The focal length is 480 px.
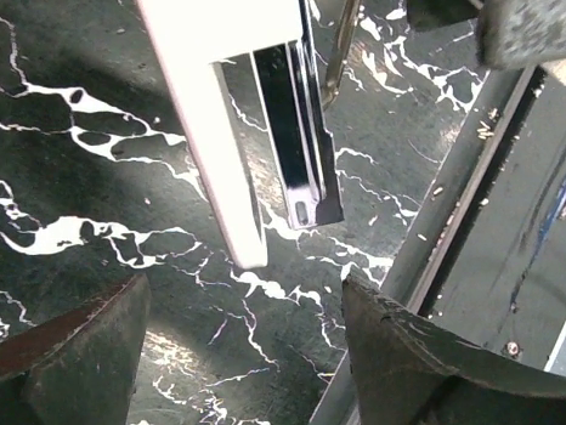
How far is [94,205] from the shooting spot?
0.711 ft

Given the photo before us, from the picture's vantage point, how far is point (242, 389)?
25.7cm

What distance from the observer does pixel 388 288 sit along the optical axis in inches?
11.86

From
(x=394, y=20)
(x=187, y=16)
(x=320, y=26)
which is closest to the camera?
(x=187, y=16)

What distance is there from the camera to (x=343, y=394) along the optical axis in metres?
0.29

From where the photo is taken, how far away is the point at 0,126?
0.20 meters

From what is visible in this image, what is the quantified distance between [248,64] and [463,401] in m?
0.21

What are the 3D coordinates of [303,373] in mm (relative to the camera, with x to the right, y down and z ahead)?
(11, 94, 273)

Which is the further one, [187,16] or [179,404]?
[179,404]

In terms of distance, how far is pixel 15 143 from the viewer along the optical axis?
0.20 metres

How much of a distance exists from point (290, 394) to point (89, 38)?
21.5 centimetres

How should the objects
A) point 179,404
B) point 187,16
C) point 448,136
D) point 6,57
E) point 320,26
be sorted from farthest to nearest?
point 448,136
point 320,26
point 179,404
point 6,57
point 187,16

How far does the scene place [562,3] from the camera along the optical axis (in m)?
0.08

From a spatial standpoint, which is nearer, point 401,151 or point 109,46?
point 109,46

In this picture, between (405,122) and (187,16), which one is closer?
(187,16)

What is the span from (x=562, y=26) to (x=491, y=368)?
0.06 m

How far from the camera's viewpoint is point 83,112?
0.21 metres

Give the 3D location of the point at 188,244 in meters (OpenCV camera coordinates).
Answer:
(-0.048, 0.016, 0.238)

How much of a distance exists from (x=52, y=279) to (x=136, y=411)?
8.0 centimetres

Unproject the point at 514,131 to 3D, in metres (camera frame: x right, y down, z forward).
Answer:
(0.157, -0.055, 0.334)

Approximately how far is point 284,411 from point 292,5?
0.24m

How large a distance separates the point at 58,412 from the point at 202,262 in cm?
16.3

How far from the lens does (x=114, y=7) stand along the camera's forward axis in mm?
215
